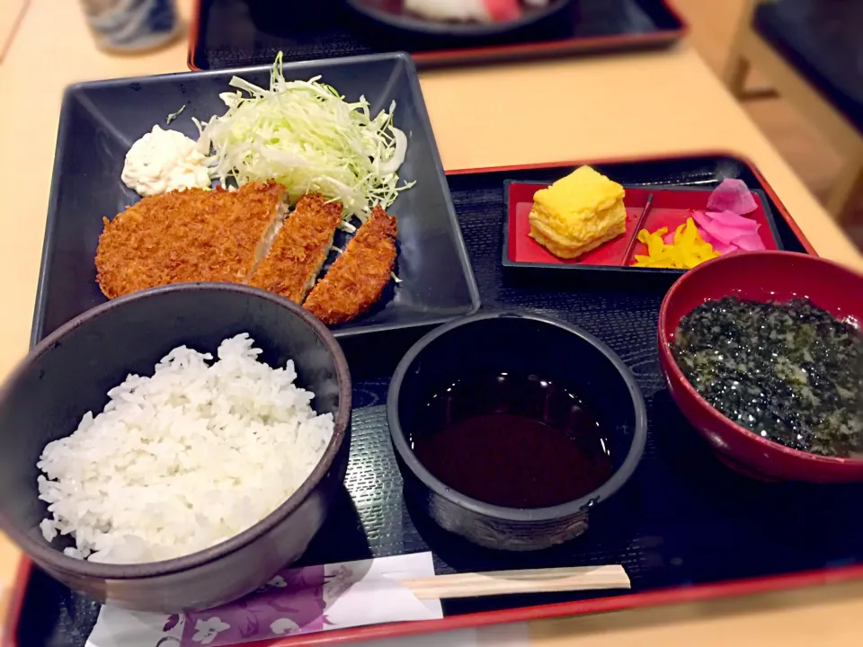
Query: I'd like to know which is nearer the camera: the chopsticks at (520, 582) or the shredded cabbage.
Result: the chopsticks
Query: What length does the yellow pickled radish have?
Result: 4.1 centimeters
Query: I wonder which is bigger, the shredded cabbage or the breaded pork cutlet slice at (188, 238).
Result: the shredded cabbage
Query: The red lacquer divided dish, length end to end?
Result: 14.8 centimeters
